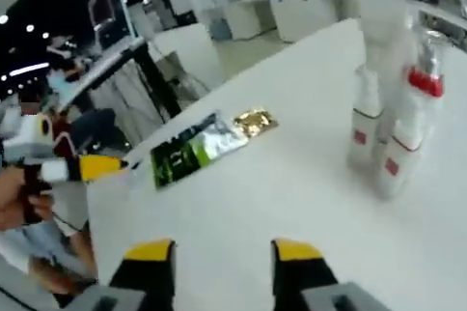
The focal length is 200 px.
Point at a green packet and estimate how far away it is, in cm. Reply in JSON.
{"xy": [209, 139], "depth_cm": 34.1}
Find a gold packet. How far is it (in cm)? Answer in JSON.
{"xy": [257, 121], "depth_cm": 33.2}
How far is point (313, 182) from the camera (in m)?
0.22
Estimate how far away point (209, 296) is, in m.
0.17
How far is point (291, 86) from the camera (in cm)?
37.5
